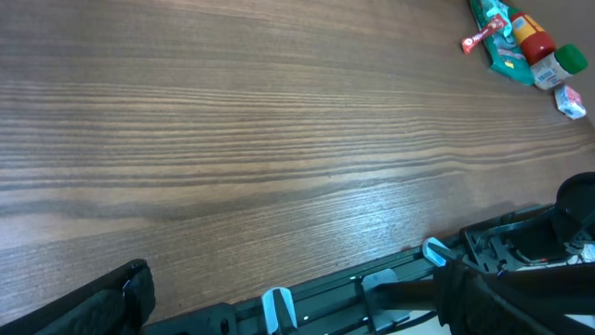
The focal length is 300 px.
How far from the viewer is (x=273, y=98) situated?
379 millimetres

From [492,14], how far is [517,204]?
0.457 meters

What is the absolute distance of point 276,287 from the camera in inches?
11.45

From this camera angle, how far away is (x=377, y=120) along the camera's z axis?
43.7cm

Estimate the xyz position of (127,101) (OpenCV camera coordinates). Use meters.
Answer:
(-0.173, -0.067, 0.305)

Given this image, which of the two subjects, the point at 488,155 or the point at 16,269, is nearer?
the point at 16,269

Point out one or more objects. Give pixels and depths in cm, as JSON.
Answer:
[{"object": "green cap", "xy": [572, 60], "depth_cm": 62.5}]

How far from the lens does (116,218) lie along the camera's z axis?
0.261 metres

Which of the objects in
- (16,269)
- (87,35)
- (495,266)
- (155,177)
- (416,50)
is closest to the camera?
(16,269)

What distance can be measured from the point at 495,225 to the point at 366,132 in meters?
0.213

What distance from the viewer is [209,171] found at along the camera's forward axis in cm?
31.0

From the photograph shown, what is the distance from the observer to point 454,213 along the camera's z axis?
423 millimetres

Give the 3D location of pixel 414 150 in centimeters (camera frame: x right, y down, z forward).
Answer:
(17.0, -2.6, 44.2)

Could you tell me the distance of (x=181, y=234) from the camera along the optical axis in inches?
10.89

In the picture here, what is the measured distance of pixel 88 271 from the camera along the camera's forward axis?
0.239 m

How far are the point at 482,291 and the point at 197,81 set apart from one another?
13.46 inches

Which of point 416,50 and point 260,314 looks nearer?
point 260,314

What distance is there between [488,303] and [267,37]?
41.5 centimetres
